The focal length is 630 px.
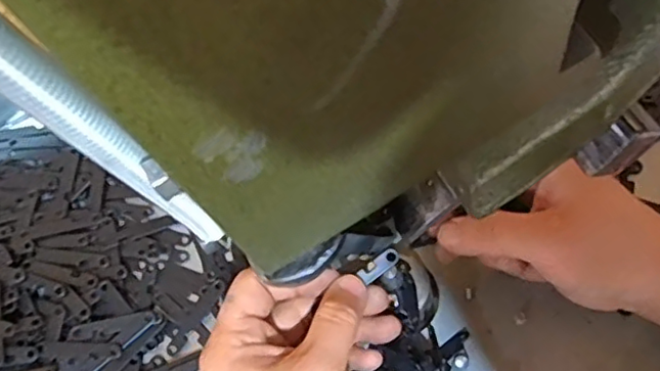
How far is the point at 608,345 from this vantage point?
338 millimetres

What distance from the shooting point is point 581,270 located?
0.275 metres

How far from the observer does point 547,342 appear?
1.132ft

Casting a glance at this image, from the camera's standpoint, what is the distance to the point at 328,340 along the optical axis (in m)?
0.279

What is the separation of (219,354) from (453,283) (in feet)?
0.483

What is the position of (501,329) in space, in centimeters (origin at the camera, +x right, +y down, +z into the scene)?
(10.0, 8.4, 35.2)

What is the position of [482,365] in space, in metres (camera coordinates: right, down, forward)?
(0.087, 0.103, 0.347)

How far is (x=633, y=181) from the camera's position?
37.3 cm

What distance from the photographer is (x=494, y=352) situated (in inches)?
13.72

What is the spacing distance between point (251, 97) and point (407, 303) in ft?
0.901

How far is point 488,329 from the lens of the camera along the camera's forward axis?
35.4cm

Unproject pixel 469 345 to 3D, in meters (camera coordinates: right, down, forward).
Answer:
(0.080, 0.093, 0.352)

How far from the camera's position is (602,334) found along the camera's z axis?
0.342 metres

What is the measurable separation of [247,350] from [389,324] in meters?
0.071

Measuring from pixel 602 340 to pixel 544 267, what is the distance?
0.322ft

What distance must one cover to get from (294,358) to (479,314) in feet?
0.434

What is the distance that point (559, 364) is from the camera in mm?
340

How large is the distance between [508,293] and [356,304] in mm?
108
